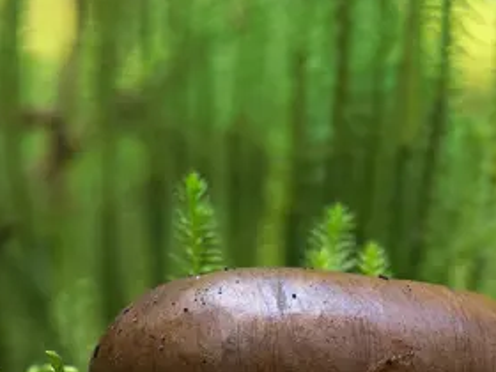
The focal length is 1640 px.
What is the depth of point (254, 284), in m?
0.298
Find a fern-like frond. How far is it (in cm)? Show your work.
Pixel: (195, 231)
Edge pixels: (192, 172), (197, 275)
Span in the image = √((197 − 192)² + (275 − 172)²) = 103 px
Actual span ≈ 2.3 cm
Depth = focal length × actual span ÷ span in the image = 1640 × 2.3 ÷ 103 = 36.6 cm
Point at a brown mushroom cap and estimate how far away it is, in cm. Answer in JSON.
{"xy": [314, 349], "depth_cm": 29.0}
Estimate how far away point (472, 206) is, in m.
0.447
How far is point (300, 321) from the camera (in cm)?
29.2
